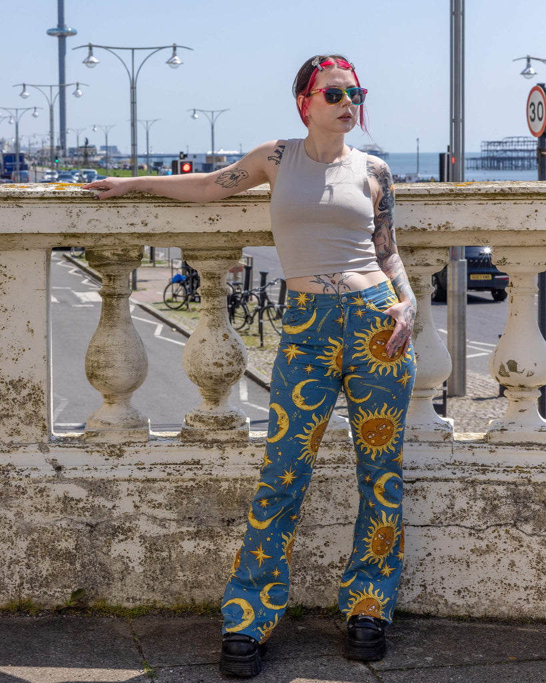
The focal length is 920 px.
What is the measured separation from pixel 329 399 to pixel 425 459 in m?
0.60

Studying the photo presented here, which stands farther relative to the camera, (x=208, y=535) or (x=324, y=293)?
(x=208, y=535)

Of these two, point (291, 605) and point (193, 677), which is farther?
point (291, 605)

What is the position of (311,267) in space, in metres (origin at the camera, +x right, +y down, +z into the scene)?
(0.11, -0.22, 2.73)

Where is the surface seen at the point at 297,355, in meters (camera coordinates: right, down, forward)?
(0.07, 0.04, 2.77)

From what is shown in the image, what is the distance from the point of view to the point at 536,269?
3.19 meters

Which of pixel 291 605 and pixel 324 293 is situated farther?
pixel 291 605

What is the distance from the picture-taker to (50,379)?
10.5 feet

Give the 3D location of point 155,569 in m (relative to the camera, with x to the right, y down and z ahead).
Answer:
(-0.41, 0.80, 3.23)

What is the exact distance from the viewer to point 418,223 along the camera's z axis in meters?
3.12

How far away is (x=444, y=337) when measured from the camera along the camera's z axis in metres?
16.4

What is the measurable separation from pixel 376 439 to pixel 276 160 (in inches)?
36.2

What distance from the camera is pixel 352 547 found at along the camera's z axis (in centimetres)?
318

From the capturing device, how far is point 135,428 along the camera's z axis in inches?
128

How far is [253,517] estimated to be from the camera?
2879 mm

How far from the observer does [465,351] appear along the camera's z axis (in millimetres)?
11430

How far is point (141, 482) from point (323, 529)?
25.9 inches

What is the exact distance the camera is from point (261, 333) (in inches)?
619

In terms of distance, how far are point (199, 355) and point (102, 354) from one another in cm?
34

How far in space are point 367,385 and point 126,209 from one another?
1.02 metres

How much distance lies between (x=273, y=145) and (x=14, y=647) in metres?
1.79
